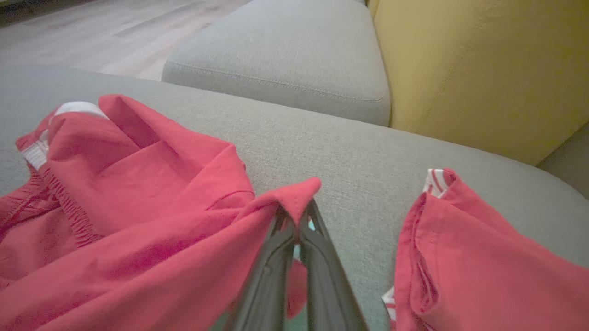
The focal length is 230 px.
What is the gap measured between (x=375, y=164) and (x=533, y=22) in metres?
0.32

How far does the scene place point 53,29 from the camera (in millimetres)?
1404

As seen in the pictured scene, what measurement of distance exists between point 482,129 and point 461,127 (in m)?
0.04

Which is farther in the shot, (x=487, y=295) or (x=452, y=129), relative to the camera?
(x=452, y=129)

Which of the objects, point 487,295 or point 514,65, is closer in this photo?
point 487,295

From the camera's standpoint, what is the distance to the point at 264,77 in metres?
0.50

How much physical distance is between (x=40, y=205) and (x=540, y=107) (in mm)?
662

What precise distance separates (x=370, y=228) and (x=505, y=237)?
0.328 ft

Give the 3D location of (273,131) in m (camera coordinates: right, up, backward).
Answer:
(-0.027, 0.068, -0.296)

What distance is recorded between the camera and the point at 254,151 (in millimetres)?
260

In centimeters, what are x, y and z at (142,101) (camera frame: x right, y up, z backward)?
(-21.1, 11.4, -31.0)

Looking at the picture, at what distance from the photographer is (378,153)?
293 mm

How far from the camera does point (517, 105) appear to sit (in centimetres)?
37.4

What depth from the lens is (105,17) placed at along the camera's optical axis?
64.24 inches

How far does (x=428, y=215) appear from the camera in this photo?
0.18 meters

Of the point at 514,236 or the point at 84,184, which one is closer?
the point at 84,184

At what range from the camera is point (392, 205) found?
23.1 centimetres

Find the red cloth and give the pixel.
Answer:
[295,195]
